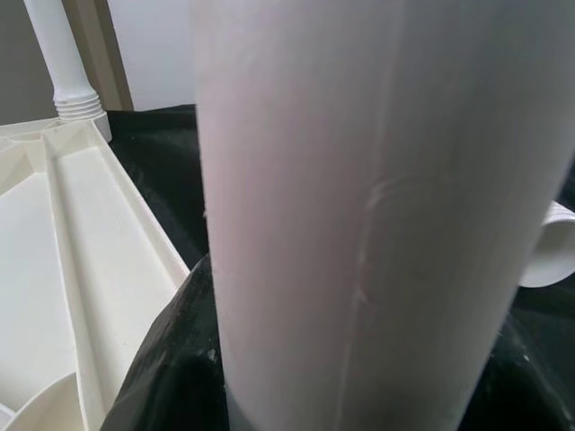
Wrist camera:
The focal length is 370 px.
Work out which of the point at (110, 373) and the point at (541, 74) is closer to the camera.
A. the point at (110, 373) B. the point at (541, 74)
B.
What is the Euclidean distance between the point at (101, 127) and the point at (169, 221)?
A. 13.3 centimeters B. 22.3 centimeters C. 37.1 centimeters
B.
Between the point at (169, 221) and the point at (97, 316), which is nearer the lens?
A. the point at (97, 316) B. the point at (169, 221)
A.
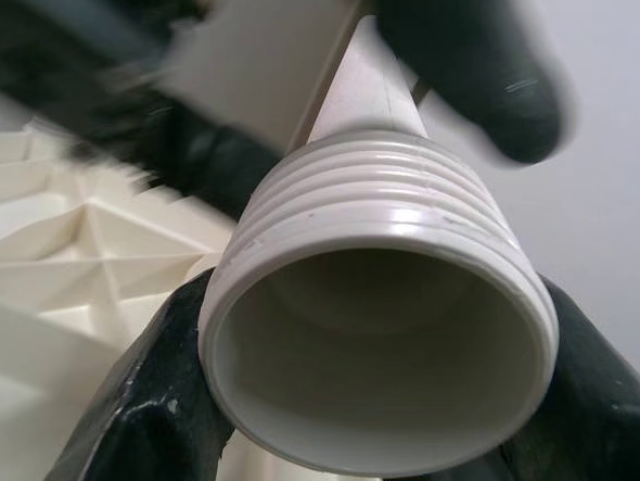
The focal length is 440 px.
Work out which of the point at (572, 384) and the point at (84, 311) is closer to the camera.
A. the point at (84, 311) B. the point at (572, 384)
B.
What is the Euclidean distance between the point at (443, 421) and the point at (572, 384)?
2.0 centimeters.
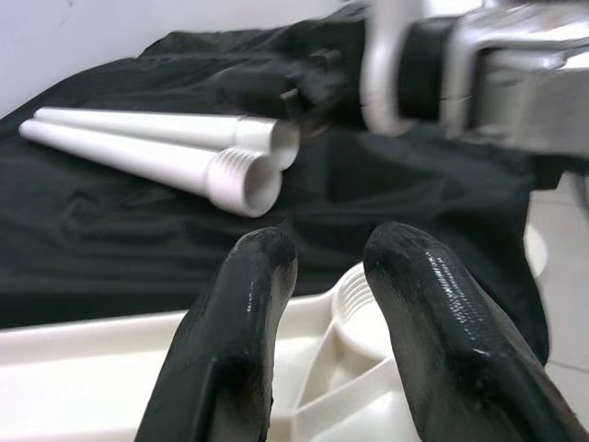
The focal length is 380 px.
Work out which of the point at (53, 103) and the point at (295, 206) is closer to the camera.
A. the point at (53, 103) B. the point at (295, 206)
B.
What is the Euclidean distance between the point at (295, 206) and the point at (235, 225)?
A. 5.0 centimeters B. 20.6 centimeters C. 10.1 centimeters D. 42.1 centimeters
A.
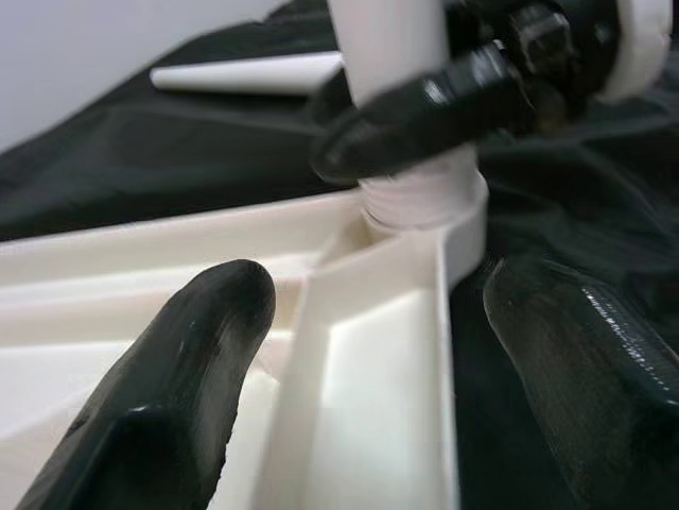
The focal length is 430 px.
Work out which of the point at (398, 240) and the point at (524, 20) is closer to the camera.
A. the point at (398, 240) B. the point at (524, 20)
B.
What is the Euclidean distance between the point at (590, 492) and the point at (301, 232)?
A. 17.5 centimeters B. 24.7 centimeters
A.
